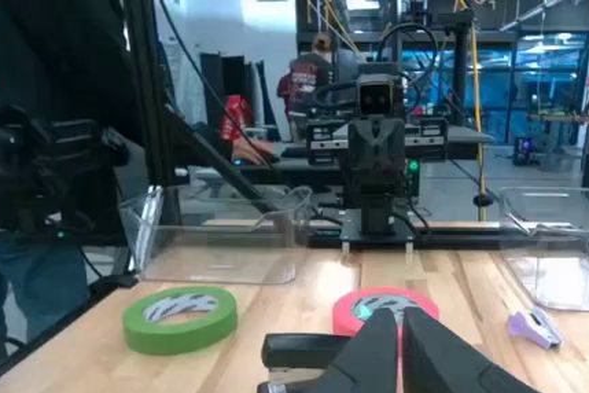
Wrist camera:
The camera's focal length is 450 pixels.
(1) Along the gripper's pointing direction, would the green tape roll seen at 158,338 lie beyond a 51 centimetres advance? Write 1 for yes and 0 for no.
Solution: 0
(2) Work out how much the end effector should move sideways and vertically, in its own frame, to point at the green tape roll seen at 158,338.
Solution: 21.3 centimetres to the left, 18.6 centimetres down
